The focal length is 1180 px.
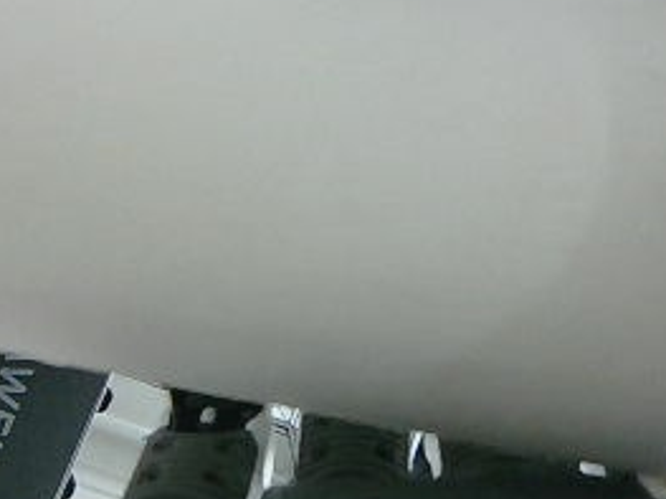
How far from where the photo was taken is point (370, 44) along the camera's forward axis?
0.114 m

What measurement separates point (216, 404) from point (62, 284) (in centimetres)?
2.8

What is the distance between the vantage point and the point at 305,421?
0.449 ft

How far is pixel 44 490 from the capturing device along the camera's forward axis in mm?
702

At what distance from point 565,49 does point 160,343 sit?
0.169 feet

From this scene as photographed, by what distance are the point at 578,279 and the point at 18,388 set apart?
0.623 m

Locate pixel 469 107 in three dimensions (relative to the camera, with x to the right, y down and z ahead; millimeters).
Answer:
(13, -13, 110)

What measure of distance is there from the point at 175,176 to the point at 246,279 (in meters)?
0.012

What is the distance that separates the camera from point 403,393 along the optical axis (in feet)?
0.390

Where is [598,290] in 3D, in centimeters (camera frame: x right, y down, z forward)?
(2.4, 0.4, 10.6)

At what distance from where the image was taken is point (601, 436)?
0.115 metres

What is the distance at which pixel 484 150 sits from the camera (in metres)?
0.108

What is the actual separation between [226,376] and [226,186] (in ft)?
0.078

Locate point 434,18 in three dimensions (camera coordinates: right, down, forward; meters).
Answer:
(0.010, -0.023, 0.114)

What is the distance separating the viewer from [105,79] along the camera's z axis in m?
0.117

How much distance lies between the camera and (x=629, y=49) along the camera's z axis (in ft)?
0.357

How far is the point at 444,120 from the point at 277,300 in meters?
0.024

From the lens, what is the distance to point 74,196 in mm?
118
